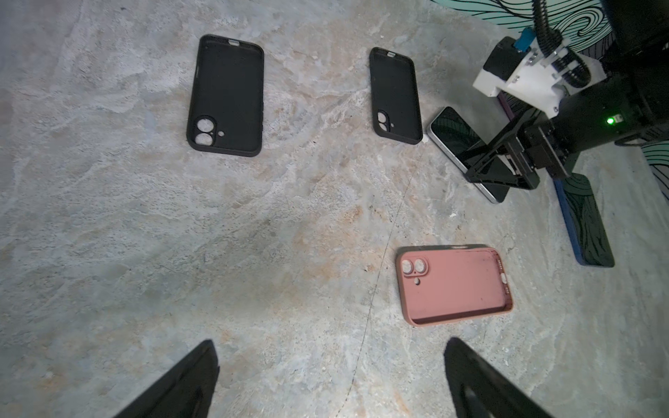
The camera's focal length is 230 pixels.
Does the black case located at (226, 99) fall inside a 20 centimetres radius around the gripper's fingertips? No
The black case located at (226, 99) is the target. Which way does the pink phone case located at (458, 289) have to move in the image to reach it, right or left? Left
Would the fingertips move past the pink phone case located at (458, 289) with the gripper advancing 40 centimetres? Yes
Tell me whether the black case located at (226, 99) needs to go down or up in the image to reach the pink phone case located at (458, 289). Down
